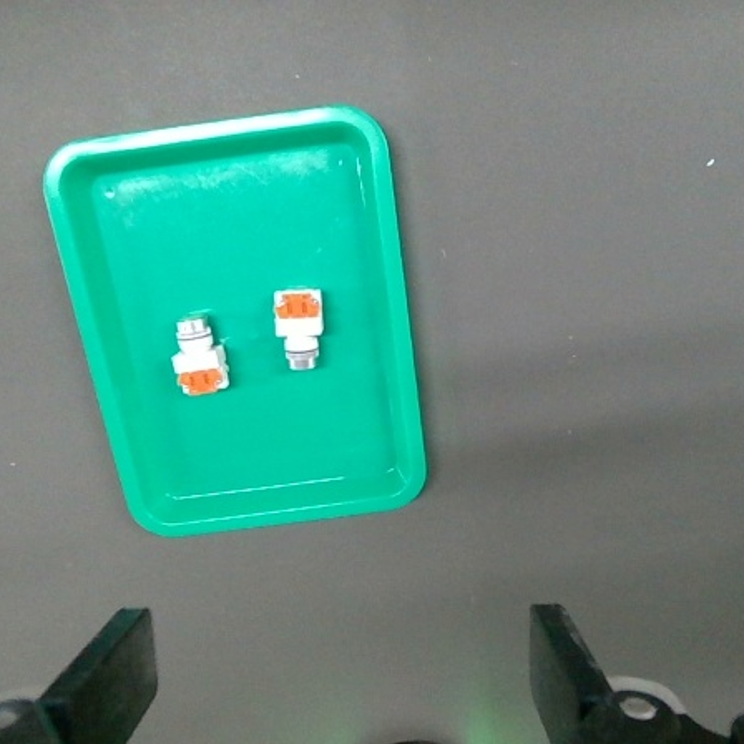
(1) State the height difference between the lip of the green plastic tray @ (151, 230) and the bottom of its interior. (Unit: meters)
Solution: about 0.028 m
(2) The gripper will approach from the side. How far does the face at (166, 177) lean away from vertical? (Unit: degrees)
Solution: about 87°
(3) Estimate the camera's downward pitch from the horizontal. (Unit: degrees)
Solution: about 76°
